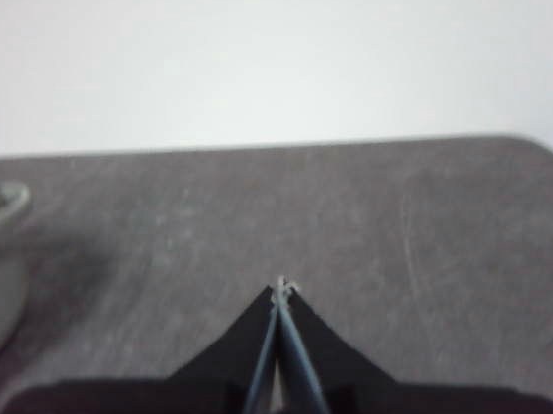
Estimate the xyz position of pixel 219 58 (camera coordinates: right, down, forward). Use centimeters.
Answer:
(-8.9, -23.3, 70.2)

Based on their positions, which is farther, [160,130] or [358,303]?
[160,130]

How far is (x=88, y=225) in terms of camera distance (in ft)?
1.703

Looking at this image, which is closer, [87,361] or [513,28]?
[87,361]

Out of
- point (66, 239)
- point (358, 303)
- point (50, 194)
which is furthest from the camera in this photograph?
point (50, 194)

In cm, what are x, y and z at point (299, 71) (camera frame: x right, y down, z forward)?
(3.7, -21.5, 71.4)

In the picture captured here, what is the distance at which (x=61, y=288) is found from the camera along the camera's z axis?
409 mm

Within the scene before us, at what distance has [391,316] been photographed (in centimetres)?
35.5

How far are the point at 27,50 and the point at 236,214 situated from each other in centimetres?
44.5

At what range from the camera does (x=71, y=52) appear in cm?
69.5

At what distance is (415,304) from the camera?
0.366 metres

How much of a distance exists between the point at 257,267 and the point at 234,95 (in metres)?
0.389

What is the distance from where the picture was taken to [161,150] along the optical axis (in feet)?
2.509

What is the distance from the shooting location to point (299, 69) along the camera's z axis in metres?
0.713

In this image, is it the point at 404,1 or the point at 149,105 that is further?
the point at 149,105

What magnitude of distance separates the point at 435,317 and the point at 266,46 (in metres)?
0.502

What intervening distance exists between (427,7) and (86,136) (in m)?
0.579

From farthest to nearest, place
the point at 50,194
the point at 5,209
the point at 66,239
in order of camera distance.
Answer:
the point at 50,194 → the point at 66,239 → the point at 5,209

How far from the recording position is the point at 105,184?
2.076ft

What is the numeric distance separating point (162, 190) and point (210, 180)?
2.67 inches

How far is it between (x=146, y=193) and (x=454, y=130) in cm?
51.5

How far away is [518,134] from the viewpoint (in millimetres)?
766

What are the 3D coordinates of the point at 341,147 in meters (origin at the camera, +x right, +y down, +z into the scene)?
(0.109, -0.100, 0.746)
